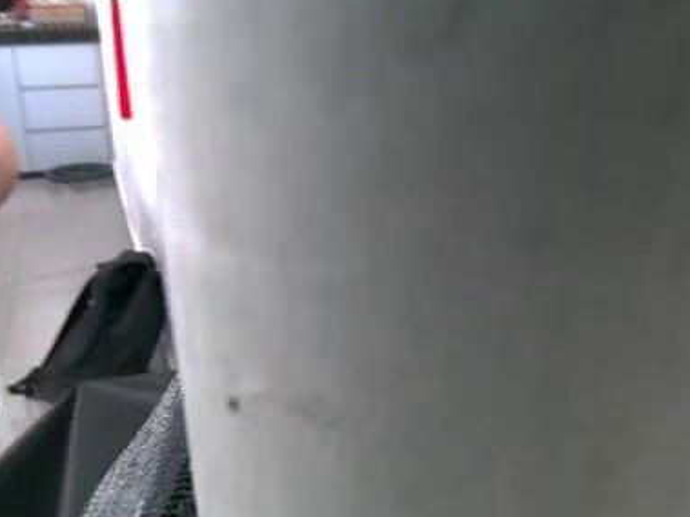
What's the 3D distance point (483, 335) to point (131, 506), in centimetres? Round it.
Straight line: 4 centimetres.
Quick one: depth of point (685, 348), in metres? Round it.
Estimated at 0.05 metres.
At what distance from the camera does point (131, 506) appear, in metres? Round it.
Estimated at 0.07 metres.
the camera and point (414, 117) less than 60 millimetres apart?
yes
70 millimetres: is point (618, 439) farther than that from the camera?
no
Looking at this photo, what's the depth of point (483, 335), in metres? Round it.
I'd say 0.05 metres.
